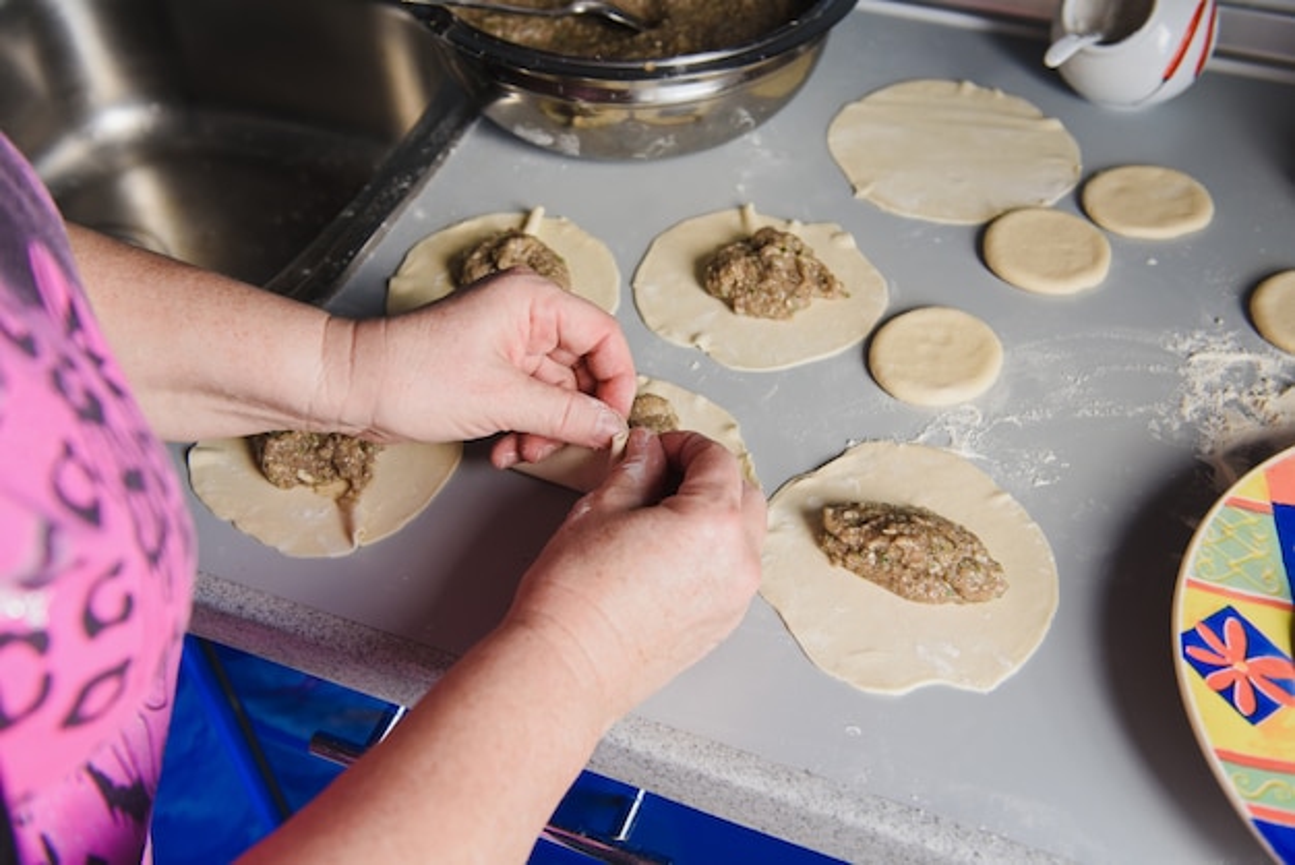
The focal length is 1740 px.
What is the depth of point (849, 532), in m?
0.75
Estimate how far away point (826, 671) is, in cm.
71.7
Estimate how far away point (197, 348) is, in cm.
72.0
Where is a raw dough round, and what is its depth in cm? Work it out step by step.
Pixel: (890, 619)
Edges: (768, 534), (1051, 619)
Span in pixels = √((1051 - 768)² + (619 - 534)²) = 295 px
True span ≈ 12.6 cm
Distance = focal length × true span / span in pixels = 1740 × 12.6 / 295 = 74.3 cm
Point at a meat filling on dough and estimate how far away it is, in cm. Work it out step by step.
Pixel: (911, 553)
Edges: (824, 524), (1006, 584)
Span in pixels = √((1006 - 824)² + (584 - 524)²) = 192 px
True span ≈ 8.1 cm
Distance = focal length × true span / span in pixels = 1740 × 8.1 / 192 = 73.4 cm
